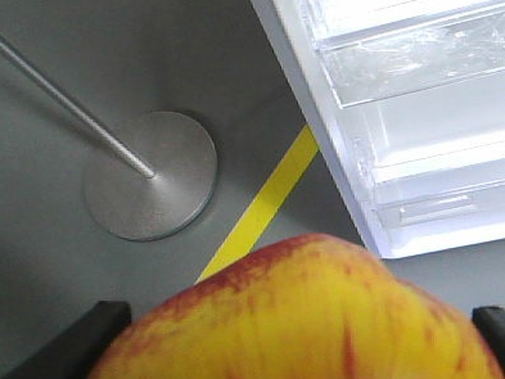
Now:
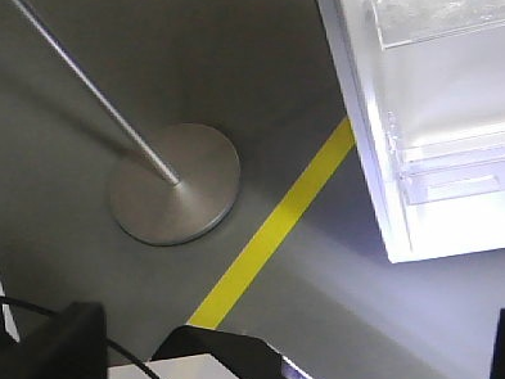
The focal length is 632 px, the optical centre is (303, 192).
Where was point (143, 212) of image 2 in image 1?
[119, 208]
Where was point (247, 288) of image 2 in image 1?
hidden
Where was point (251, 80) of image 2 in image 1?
[224, 63]
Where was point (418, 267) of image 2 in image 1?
[400, 262]
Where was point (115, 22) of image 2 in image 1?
[79, 1]
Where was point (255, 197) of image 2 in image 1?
[232, 188]
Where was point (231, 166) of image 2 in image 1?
[208, 157]
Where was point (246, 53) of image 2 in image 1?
[217, 33]
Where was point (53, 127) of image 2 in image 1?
[22, 118]
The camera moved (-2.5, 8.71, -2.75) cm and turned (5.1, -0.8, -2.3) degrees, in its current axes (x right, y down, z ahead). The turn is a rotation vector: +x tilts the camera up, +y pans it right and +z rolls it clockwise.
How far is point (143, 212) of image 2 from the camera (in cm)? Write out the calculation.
Match in image 1: (119, 208)
Lens distortion: small
Without the rotation = (119, 208) rotated by (-5.1, 0.8, 2.3) degrees = (126, 257)
Disparity in y = 257 − 212 = 45 px
Pixels from centre = 257 − 192 = 65 px
Depth = (focal length × move down − pixels from centre × move ahead) / disparity = (632 × 8.71 − 65 × (-2.75)) / 45 = (5504.72 − (-178.75)) / 45 = 5683.47 / 45 = 126.3 cm
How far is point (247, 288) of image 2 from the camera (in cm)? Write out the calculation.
Match in image 1: hidden, so can't triangulate
Estimated depth ≈ 117.7 cm
